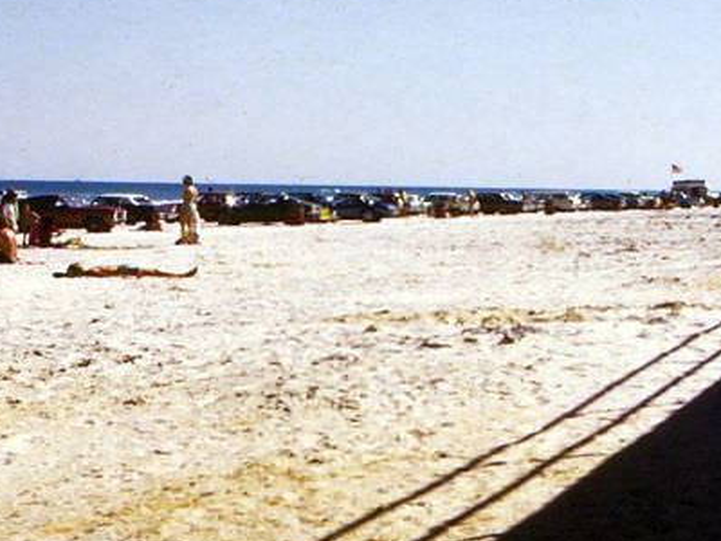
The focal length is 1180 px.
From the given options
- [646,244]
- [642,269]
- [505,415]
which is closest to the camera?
[505,415]

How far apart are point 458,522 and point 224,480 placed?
65.3 inches

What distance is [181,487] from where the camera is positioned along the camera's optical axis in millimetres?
7263

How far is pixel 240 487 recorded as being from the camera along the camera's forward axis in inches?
284

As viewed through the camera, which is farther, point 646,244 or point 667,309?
point 646,244

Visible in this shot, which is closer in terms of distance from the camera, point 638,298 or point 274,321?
point 274,321

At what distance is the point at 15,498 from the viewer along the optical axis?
704cm

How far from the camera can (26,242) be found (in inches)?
1221

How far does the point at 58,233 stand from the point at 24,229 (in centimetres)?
485

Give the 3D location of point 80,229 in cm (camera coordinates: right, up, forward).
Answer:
(-945, 135, 3916)

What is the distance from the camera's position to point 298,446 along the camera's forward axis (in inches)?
325

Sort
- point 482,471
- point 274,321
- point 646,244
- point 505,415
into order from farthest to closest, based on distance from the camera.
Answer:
point 646,244
point 274,321
point 505,415
point 482,471

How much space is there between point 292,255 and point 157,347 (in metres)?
16.5

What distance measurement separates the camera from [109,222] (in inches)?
1527

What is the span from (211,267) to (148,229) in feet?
64.7

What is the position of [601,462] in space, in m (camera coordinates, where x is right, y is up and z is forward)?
(1.50, -1.20, 7.68)

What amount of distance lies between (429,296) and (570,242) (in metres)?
19.2

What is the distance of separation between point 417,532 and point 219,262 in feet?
63.5

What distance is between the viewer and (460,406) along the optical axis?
942 centimetres

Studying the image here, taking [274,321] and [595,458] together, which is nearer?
[595,458]

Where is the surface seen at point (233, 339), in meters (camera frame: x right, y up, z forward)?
(-1.37, -0.75, 12.69)

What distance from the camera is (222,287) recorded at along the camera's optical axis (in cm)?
1902

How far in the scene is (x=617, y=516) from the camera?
6549 mm
